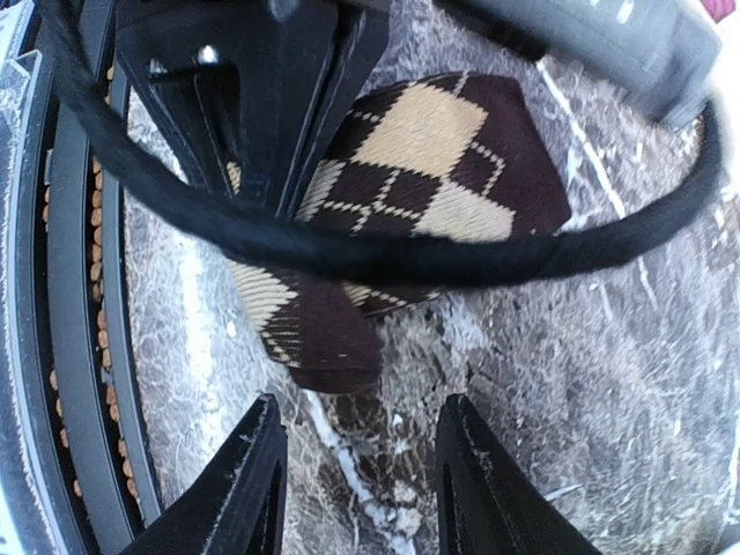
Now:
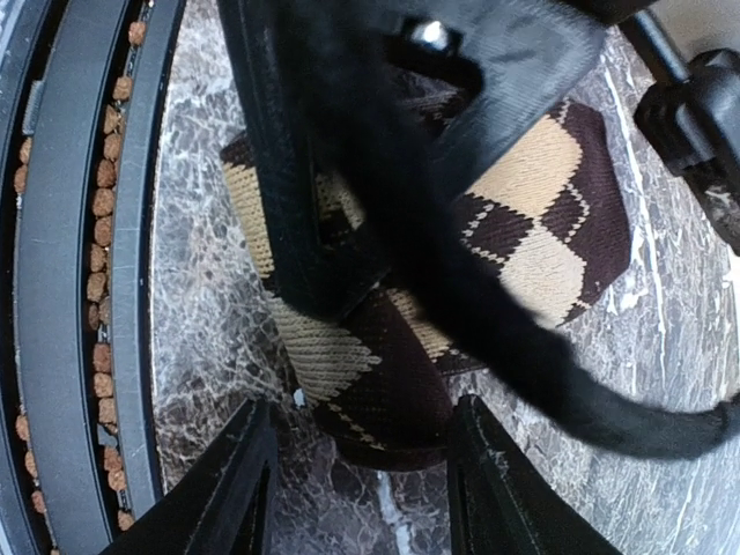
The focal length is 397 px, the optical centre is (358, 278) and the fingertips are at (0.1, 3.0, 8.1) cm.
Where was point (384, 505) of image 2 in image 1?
[320, 427]
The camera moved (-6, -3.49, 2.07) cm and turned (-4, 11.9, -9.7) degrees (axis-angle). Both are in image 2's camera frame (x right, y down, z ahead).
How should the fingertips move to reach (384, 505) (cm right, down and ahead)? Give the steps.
In image 1: (320, 427)
Lens distortion: large, but it has little effect on this depth
Corrected for the turn = (320, 427) rotated by (4, -11.9, 9.7) degrees = (213, 387)
Shift in x = 213 − 384 = -171 px
Pixels from centre = 213 − 358 = -145 px
Depth = (focal length × move right − pixels from centre × move ahead) ÷ shift = (397 × (-6) − (-145) × 2.07) ÷ (-171) = (-2382 − (-300.15)) ÷ (-171) = -2081.85 ÷ (-171) = 12.2 cm
Right of the camera ≈ 0.9 cm
Down from the camera ≈ 7.9 cm
From the fingertips = (right, down, depth) − fingertips = (0.9, 7.9, 12.2) − (0.1, 3.0, 8.1) = (0.8, 4.9, 4.1) cm
Is that point where the fingertips would close? no
